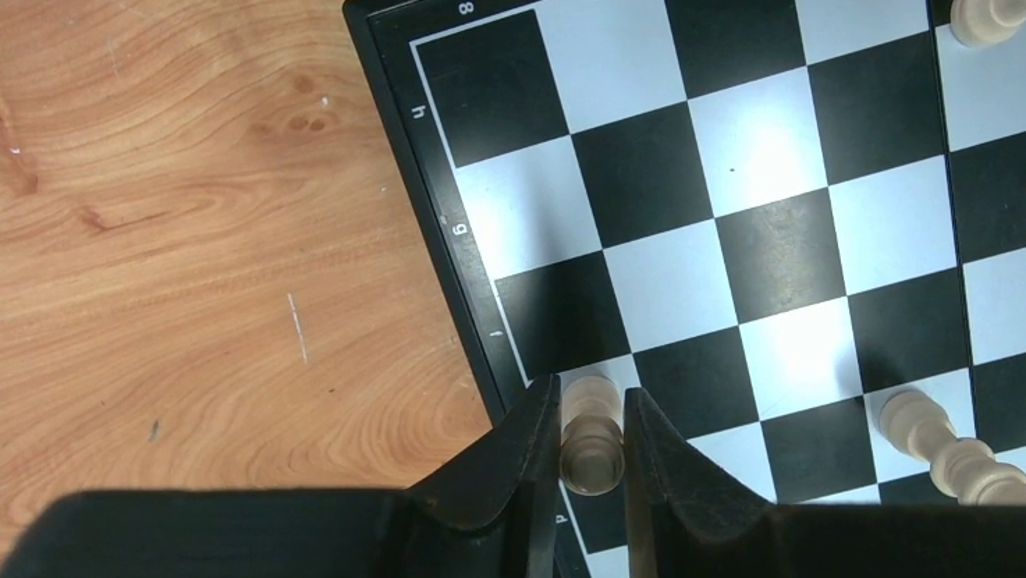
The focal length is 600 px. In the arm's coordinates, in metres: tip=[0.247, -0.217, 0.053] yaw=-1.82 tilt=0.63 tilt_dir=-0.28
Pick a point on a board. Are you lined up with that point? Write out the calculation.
Board: at (783, 211)
Spot straight below the gripper: (592, 396)
Error right in the picture ≈ 0.051 m
Error up in the picture ≈ 0.045 m
Picture right, in the arm's axes = (cos(yaw), sin(yaw)) = (cos(-1.82), sin(-1.82)) = (-0.247, -0.969)
Picture up, in the arm's axes = (-sin(yaw), cos(yaw)) = (0.969, -0.247)
Move = error right × picture right + error up × picture up = 0.051 × (-0.247, -0.969) + 0.045 × (0.969, -0.247) = (0.031, -0.061) m
Goal = tip + move = (0.247, -0.217) + (0.031, -0.061) = (0.278, -0.278) m
Length of the move = √(0.031² + (-0.061)²) = 0.068 m
Lined up (within 0.02 m)? 0.068 ≥ 0.02, so no
